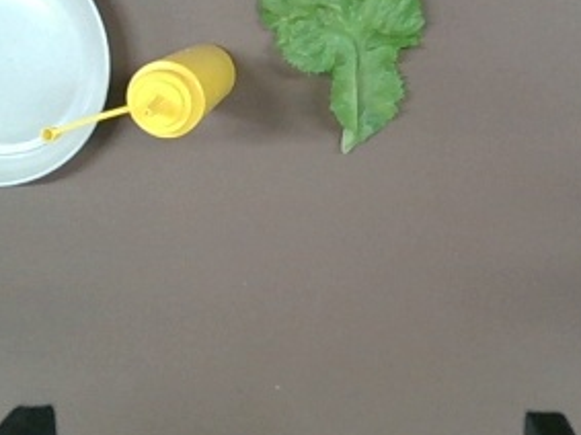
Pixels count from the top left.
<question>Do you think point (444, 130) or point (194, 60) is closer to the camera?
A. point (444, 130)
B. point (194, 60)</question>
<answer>B</answer>
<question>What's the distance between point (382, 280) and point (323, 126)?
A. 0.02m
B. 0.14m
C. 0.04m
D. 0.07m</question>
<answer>B</answer>
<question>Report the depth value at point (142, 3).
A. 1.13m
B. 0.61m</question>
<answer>B</answer>
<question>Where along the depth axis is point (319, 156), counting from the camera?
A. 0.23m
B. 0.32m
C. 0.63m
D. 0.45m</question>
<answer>C</answer>
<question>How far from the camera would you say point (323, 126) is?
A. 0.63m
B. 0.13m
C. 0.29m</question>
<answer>A</answer>
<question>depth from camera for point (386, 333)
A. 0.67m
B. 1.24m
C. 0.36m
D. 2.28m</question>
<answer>A</answer>
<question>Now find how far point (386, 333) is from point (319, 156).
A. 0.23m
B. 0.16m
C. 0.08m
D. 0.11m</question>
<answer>B</answer>
